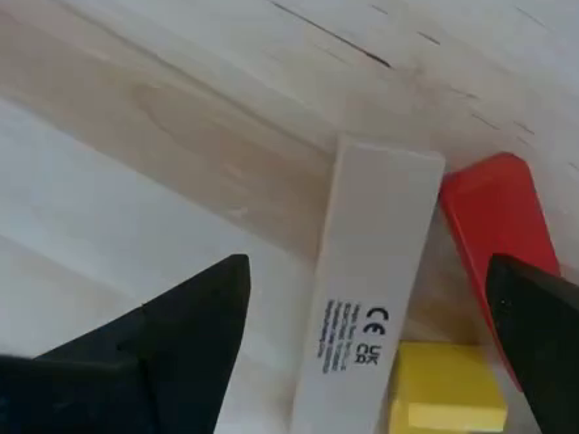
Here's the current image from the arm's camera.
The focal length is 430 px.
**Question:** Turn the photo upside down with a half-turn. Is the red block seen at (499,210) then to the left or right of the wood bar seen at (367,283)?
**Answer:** Left

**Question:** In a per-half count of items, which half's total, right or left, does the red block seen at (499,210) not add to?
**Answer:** Left

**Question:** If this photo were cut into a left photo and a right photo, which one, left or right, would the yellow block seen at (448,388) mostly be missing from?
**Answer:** Left

